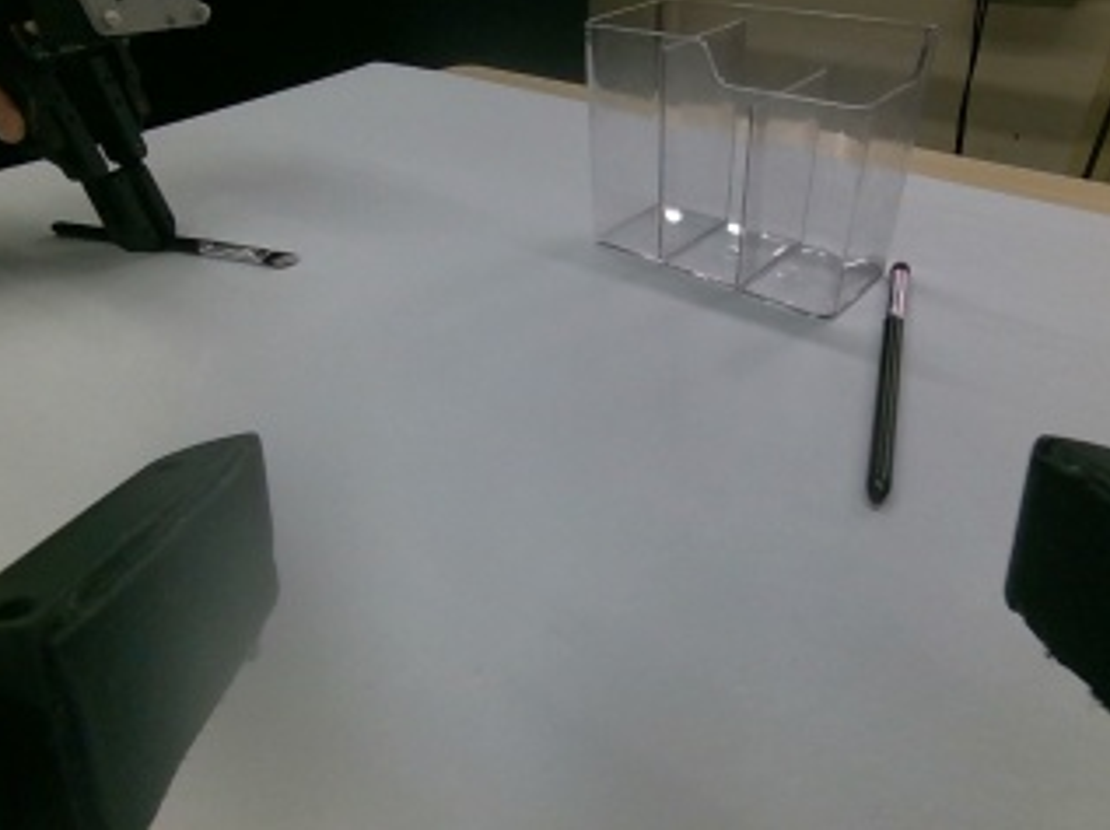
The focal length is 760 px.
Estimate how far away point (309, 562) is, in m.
0.225
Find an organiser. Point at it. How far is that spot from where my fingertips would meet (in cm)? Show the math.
Where the fingertips would meet: pixel (629, 466), depth ≈ 11.2 cm
Organiser: pixel (754, 99), depth ≈ 27.7 cm
Forward = object depth - fingertip depth = 27.7 - 11.2 = 16.5 cm
Right of the fingertips ≈ 5.9 cm
Down from the fingertips ≈ -12.2 cm
Distance = sqrt(forward^2 + right^2 + down^2) = sqrt(16.5^2 + 5.9^2 + (-12.2)^2) = 21.4 cm
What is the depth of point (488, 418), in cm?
27.2
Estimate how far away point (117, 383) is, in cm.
30.3
